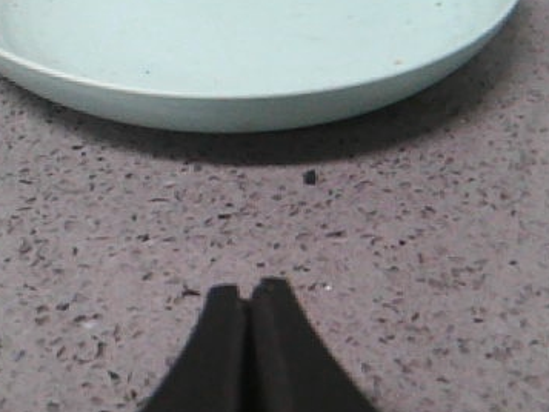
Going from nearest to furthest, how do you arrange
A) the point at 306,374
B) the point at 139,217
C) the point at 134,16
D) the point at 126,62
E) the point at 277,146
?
the point at 306,374 → the point at 139,217 → the point at 277,146 → the point at 126,62 → the point at 134,16

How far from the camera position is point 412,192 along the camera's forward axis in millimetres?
203

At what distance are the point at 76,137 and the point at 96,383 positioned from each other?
8.3cm

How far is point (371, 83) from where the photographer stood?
193 mm

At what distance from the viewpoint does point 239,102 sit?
0.187 metres

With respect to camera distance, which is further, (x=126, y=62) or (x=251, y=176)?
(x=126, y=62)

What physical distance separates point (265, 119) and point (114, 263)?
0.053 meters

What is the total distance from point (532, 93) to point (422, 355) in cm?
11.2

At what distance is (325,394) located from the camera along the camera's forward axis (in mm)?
84

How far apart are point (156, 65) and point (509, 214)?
0.384ft

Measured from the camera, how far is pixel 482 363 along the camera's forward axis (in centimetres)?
16.6

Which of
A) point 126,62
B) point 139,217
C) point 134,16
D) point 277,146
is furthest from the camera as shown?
point 134,16

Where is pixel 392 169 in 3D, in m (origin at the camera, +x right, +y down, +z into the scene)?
(0.033, -0.010, 0.210)

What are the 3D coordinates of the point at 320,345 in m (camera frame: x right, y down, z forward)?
(0.006, 0.017, 0.095)

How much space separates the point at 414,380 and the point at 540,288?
0.042m

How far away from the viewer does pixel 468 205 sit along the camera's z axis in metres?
0.201

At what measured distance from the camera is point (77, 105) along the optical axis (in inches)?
7.98

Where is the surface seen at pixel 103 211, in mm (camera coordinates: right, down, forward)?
(-44, 1, 194)

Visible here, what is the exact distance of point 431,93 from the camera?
0.237 metres

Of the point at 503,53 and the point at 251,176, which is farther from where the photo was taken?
the point at 503,53

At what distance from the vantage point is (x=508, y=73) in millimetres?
247
